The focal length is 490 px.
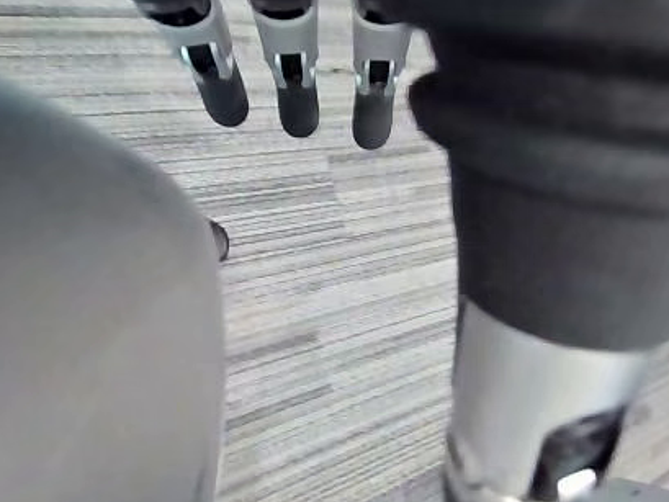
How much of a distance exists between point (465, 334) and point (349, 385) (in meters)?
0.564

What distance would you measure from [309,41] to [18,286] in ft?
0.284

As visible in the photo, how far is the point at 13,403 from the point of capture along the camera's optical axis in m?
0.094

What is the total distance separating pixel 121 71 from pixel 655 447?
98.9cm

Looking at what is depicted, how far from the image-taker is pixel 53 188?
0.332 ft

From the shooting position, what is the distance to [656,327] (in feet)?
0.197

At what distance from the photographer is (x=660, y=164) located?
0.159ft

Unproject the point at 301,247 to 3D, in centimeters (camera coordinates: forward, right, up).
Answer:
(61.1, -4.0, 0.4)

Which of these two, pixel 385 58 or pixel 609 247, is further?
pixel 385 58

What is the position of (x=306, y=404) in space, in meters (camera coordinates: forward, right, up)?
(0.584, -0.032, -0.180)

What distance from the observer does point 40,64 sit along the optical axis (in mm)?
514

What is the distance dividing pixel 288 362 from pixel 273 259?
122 mm

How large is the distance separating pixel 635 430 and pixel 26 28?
102.5 centimetres

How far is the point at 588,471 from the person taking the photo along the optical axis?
0.072 meters

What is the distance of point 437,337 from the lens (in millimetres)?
678

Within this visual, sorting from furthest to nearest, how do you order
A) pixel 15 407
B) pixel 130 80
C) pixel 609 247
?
pixel 130 80 → pixel 15 407 → pixel 609 247

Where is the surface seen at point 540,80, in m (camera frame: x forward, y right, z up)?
(0.050, 0.021, 0.017)

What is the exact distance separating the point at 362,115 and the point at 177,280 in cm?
7.3

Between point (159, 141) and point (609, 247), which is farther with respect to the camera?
point (159, 141)

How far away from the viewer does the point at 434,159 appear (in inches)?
28.62

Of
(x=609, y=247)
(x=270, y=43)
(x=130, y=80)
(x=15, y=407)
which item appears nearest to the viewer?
(x=609, y=247)

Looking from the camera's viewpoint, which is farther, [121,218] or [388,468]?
[388,468]

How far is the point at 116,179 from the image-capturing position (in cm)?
11.2
